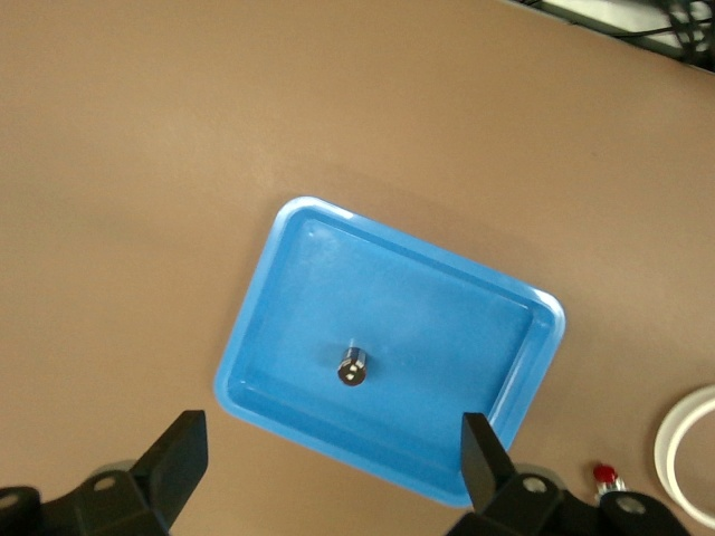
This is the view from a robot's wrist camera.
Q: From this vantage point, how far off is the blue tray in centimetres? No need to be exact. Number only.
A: 50
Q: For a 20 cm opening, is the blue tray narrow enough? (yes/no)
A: No
